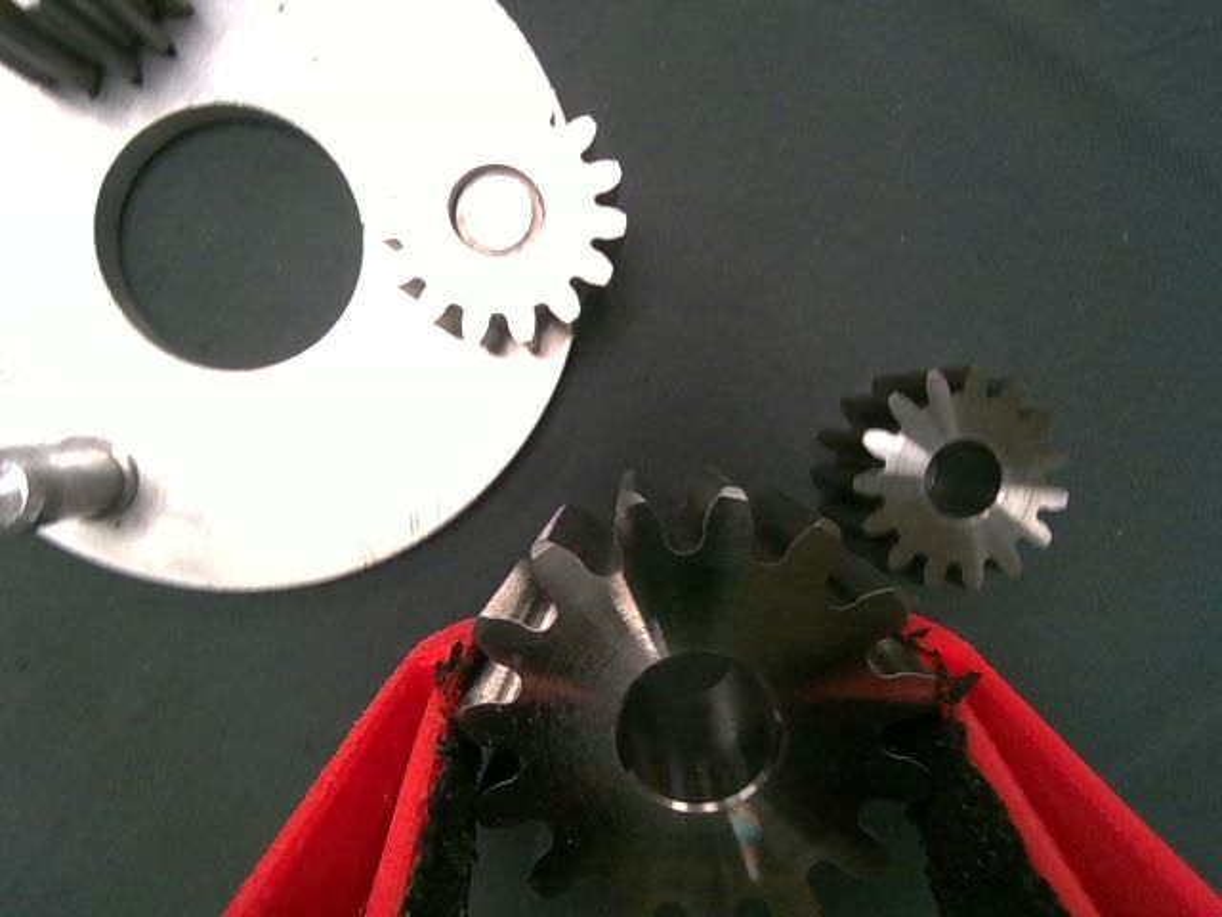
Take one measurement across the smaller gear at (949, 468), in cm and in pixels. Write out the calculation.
True size ≈ 3.7 cm
Opposite edges: (891, 536), (1018, 390)
Size in the image = sqrt((1018 - 891)^2 + (536 - 390)^2) = 194 px
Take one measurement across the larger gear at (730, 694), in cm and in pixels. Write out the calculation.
True size ≈ 4.7 cm
Opposite edges: (470, 694), (934, 694)
Size in the image = 934 - 470 = 464 px
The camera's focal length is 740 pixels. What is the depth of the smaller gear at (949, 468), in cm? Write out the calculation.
Distance = focal length * true size / size in the image = 740 * 3.7 / 194 = 14.1 cm
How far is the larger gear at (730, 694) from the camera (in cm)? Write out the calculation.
Distance = focal length * true size / size in the image = 740 * 4.7 / 464 = 7.5 cm
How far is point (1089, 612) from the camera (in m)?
0.17
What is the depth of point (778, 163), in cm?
15.4
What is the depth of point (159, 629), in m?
0.15
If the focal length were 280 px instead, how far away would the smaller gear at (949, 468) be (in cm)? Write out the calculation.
Distance = focal length * true size / size in the image = 280 * 3.7 / 194 = 5.3 cm
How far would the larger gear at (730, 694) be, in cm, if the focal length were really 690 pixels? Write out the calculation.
Distance = focal length * true size / size in the image = 690 * 4.7 / 464 = 7.0 cm
